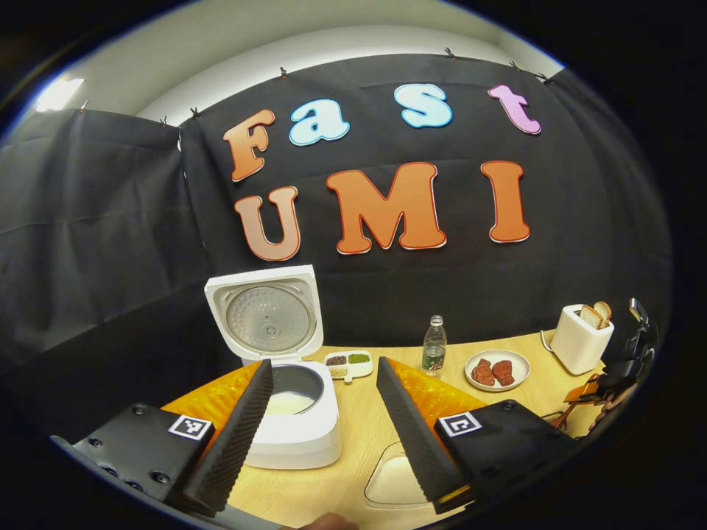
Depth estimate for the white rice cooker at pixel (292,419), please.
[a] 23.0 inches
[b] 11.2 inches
b
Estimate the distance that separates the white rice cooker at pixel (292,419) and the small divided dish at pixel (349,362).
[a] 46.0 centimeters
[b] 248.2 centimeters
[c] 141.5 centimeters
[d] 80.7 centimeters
a
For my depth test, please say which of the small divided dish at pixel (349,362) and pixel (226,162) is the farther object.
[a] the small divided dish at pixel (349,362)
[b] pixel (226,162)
b
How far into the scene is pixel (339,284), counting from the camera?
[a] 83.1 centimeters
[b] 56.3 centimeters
a
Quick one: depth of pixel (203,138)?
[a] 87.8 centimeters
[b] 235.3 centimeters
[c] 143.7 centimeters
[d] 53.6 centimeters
a
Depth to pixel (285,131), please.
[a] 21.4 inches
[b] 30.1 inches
b
